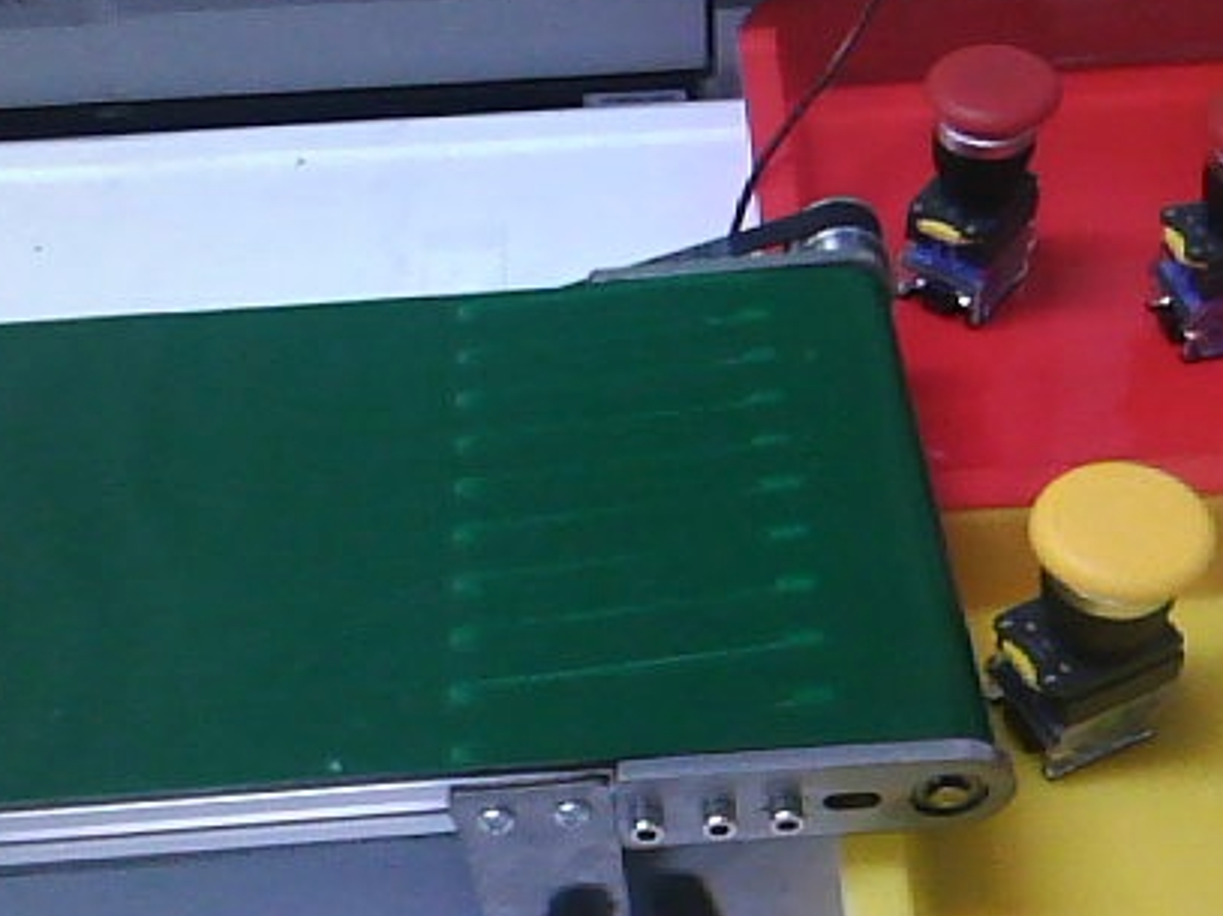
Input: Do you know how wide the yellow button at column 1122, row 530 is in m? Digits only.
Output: 0.036
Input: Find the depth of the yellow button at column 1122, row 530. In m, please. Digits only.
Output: 0.315
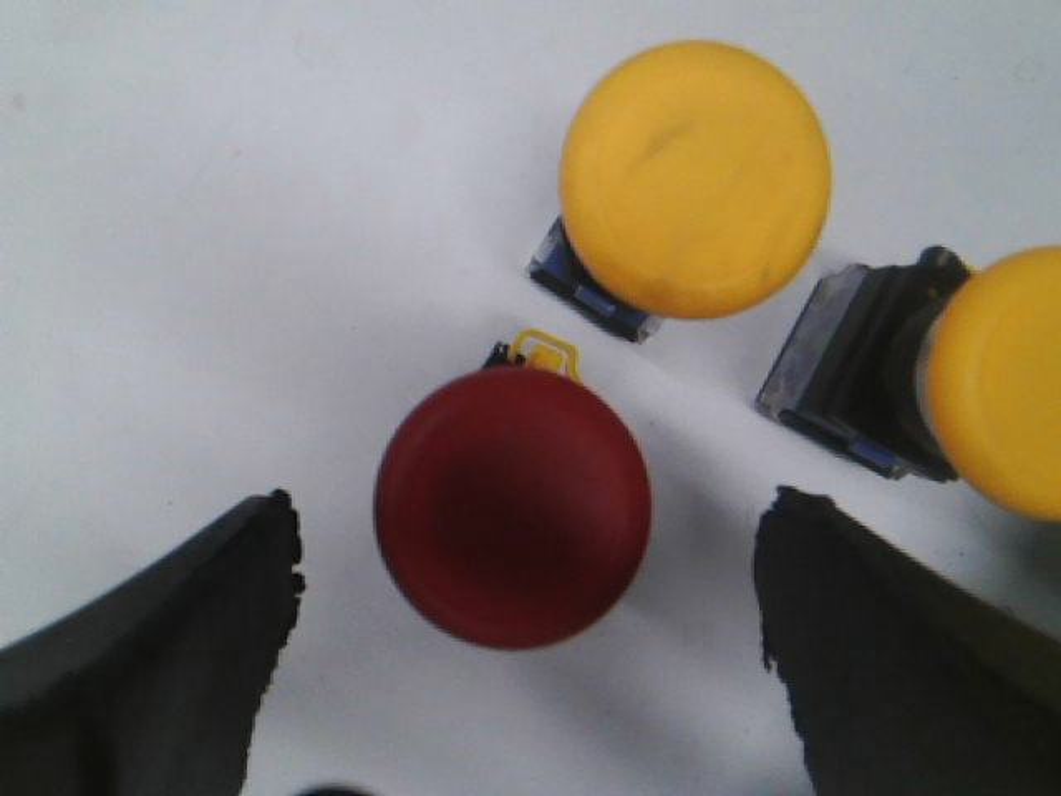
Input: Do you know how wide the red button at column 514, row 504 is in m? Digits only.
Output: 0.038
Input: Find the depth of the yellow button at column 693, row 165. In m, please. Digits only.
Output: 0.113
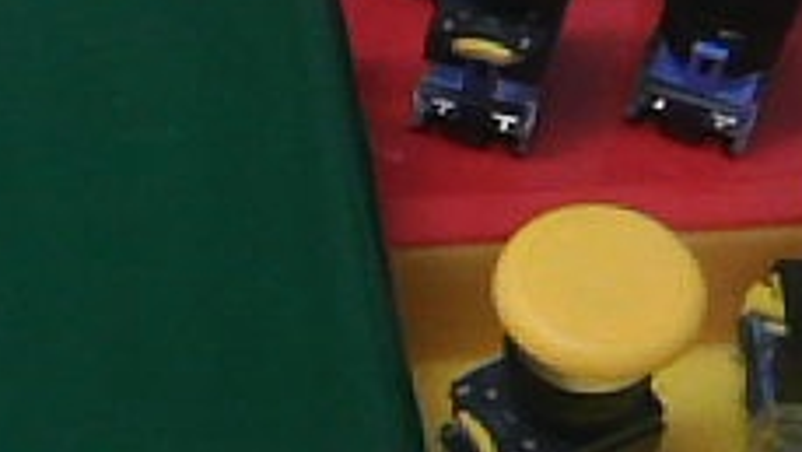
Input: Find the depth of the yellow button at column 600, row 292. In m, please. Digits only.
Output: 0.309
